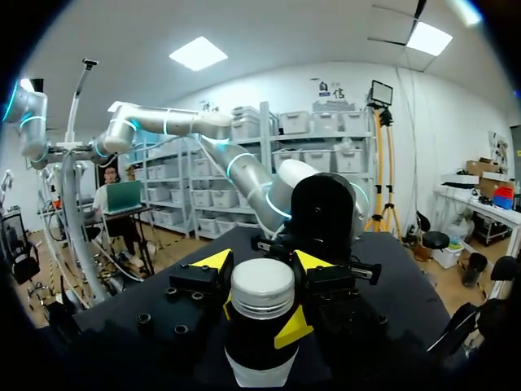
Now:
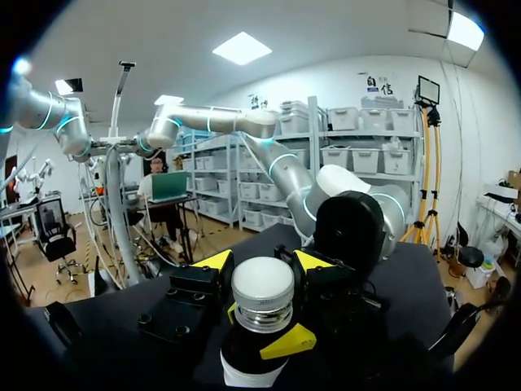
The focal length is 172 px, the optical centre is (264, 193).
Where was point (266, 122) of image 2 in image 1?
[222, 123]
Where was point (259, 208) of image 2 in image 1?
[213, 215]
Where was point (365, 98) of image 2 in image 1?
[316, 103]
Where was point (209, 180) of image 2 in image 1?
[162, 190]
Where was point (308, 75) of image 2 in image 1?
[261, 81]
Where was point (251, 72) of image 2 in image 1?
[205, 78]
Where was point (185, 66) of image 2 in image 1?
[141, 71]
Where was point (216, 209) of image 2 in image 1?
[170, 220]
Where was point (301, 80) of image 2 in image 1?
[254, 86]
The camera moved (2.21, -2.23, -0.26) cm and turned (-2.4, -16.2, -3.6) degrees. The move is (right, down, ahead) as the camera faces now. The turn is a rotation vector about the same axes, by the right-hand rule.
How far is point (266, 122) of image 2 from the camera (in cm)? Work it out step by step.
In image 1: (222, 123)
Lens distortion: too large to triangulate
Estimated depth ≈ 54.2 cm
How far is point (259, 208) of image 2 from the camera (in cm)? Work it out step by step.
In image 1: (213, 215)
Lens distortion: small
Without the rotation = (213, 215) rotated by (2.4, 16.2, 3.6) degrees = (262, 205)
Shift in x = 262 - 259 = 3 px, too small to triangulate
Estimated depth ≈ 233.9 cm
